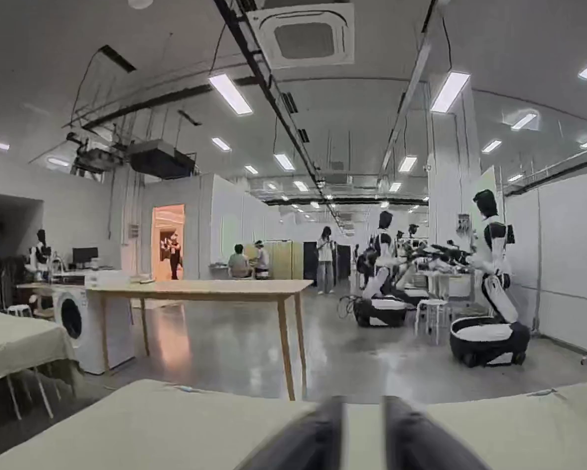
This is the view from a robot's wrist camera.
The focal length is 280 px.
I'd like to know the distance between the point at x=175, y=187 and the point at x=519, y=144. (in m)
9.959 m
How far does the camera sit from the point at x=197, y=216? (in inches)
279.2 in
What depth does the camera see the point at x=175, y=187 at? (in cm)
736.5 cm
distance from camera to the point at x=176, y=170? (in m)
6.925 m
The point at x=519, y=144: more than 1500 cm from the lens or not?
nope
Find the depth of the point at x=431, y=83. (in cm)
548.5 cm
